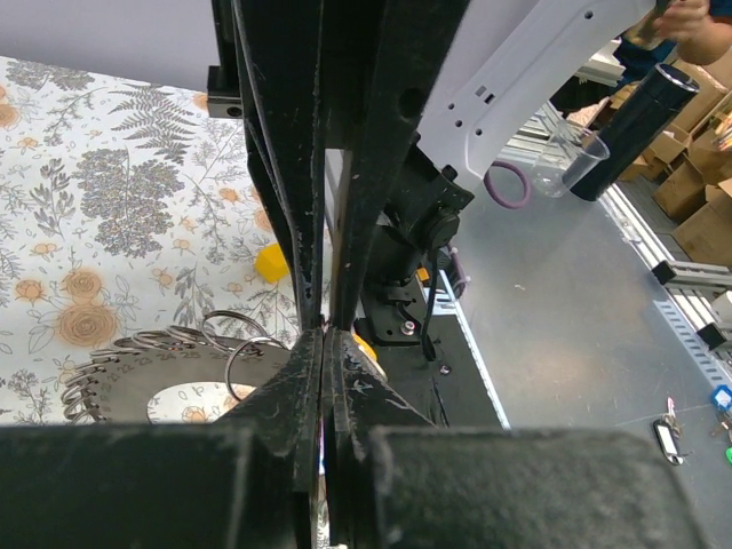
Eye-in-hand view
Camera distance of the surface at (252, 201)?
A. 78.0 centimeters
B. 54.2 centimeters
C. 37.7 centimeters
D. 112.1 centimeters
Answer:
B
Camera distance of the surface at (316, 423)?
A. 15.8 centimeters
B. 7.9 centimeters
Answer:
B
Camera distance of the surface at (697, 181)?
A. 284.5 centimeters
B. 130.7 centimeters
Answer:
A
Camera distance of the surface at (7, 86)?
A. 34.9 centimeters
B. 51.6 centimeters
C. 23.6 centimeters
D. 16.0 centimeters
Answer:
B
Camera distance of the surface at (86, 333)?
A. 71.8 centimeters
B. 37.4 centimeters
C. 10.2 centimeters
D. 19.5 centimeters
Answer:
B
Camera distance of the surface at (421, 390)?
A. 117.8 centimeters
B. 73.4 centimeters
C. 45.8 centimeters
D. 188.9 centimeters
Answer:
C
